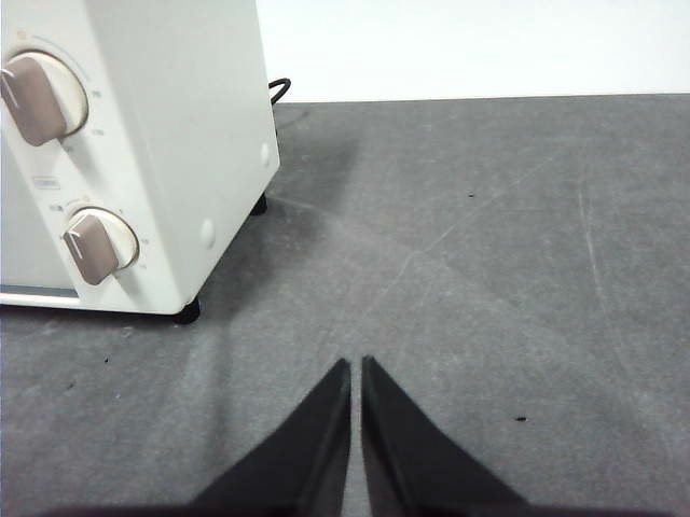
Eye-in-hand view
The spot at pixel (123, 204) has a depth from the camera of 9.4 in.
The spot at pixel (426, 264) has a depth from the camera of 13.9 in.
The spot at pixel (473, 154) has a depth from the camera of 20.0 in.
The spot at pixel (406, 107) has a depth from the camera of 25.6 in.
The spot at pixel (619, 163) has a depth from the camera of 18.6 in.
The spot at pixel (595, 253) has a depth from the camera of 13.9 in.
